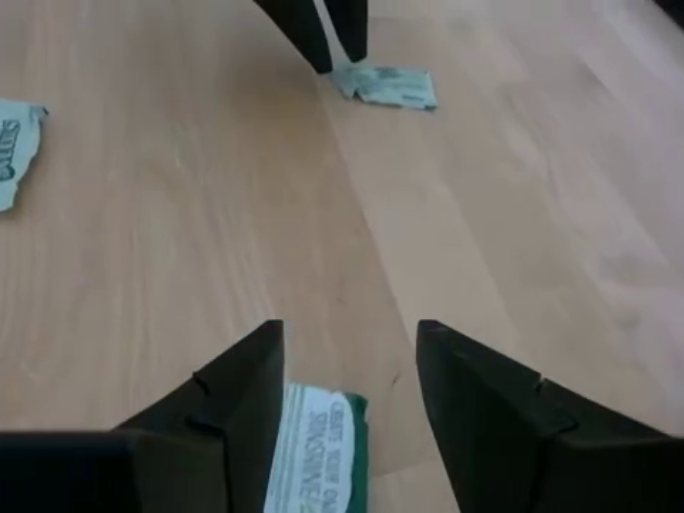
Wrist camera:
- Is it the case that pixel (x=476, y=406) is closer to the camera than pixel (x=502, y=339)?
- yes
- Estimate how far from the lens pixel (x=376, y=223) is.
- roughly 20.2 cm
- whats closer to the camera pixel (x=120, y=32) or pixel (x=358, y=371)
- pixel (x=358, y=371)
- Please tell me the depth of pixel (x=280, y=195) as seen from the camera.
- roughly 19.9 cm
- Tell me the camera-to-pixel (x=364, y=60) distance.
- roughly 26.4 cm
